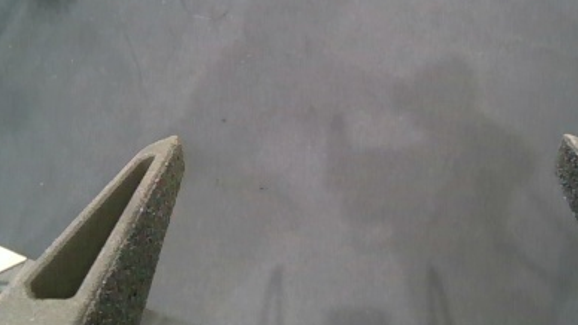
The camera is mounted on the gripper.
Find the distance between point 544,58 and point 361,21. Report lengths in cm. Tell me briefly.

~13.9 cm

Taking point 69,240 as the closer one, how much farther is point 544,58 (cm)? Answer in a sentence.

Point 544,58 is farther by 25.2 cm.

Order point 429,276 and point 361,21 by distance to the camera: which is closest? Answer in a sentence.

Point 429,276 is nearer.

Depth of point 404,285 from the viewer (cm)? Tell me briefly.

31.6 cm from the camera.

